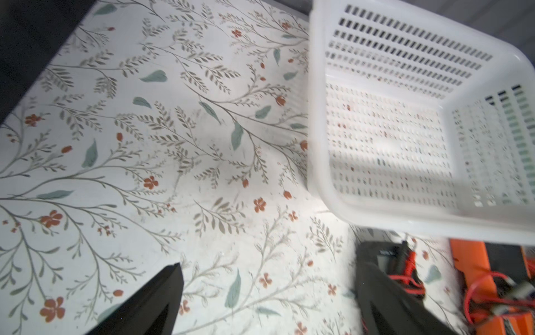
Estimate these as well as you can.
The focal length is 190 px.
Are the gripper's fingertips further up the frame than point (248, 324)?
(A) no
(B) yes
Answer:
(B)
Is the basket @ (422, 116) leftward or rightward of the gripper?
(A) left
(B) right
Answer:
(B)
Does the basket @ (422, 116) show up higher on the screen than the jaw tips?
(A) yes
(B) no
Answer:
(A)
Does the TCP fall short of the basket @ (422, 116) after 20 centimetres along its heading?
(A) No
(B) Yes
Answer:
(B)
